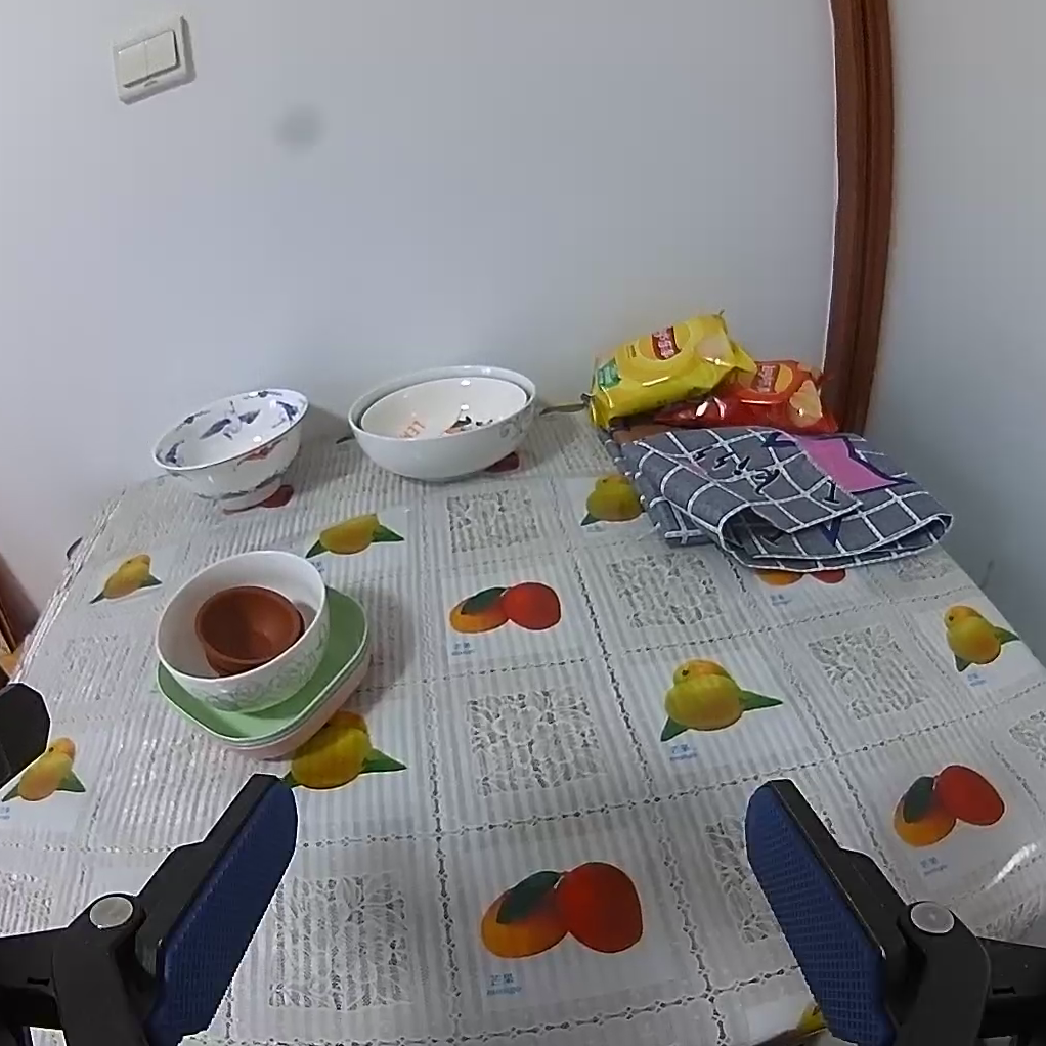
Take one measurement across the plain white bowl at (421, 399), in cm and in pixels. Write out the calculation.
True size ≈ 17.7 cm
Edge pixels: (356, 438), (535, 408)
Size in the image = √((535 - 356)² + (438 - 408)²) = 181 px
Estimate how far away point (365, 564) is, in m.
0.533
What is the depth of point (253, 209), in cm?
54.0
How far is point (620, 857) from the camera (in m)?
0.325
